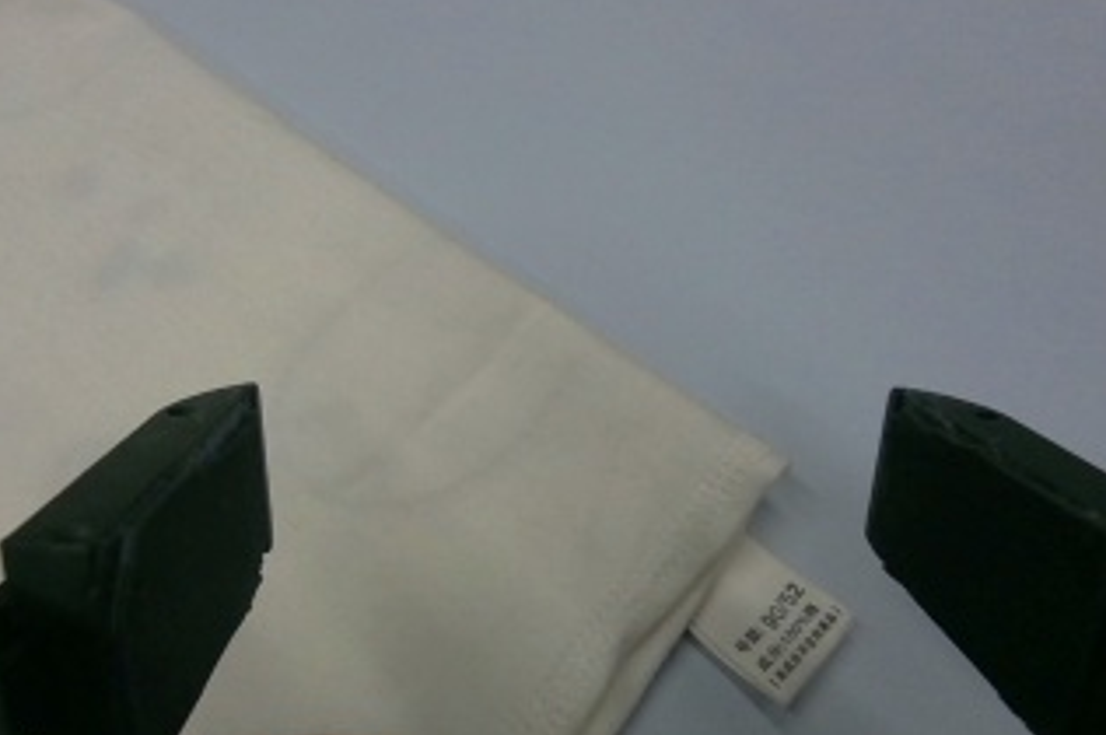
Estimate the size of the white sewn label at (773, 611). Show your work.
Actual span ≈ 2.0 cm
Opposite edges: (733, 668), (801, 574)
Span in the image = √((801 - 733)² + (668 - 574)²) = 116 px
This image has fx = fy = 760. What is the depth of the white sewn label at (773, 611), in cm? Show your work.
Distance = focal length × actual span / span in the image = 760 × 2.0 / 116 = 13.1 cm
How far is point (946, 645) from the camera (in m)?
0.12
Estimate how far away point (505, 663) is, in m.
0.12
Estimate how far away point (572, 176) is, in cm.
18.1
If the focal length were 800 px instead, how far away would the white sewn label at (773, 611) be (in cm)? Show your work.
Distance = focal length × actual span / span in the image = 800 × 2.0 / 116 = 13.8 cm
